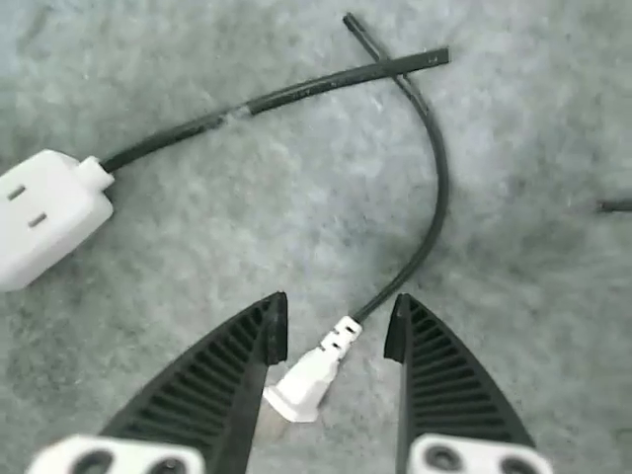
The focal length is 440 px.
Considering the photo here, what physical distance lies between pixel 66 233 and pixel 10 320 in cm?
5.3

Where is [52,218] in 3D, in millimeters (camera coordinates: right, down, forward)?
(-92, -6, 150)

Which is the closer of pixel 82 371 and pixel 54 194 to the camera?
pixel 54 194

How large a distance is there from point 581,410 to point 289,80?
0.513 feet

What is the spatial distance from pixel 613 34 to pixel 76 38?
19.4 centimetres

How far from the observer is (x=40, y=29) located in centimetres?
16.9

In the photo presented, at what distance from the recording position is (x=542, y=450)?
158 millimetres

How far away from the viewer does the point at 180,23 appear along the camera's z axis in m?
0.165

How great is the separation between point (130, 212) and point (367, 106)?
97mm

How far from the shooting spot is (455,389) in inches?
3.64

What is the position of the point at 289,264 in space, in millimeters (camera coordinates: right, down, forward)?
(-13, 10, 164)

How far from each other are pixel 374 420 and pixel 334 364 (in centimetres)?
2.5

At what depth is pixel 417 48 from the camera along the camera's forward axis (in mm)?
158

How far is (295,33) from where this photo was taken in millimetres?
161

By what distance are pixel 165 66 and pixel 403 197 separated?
0.100 m

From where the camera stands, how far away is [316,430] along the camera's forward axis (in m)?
0.165

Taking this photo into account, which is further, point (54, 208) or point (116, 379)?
point (116, 379)

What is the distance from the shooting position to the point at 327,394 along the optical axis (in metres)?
0.164

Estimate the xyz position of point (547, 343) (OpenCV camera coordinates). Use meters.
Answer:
(0.078, 0.037, 0.157)

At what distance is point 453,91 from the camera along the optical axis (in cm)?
15.7
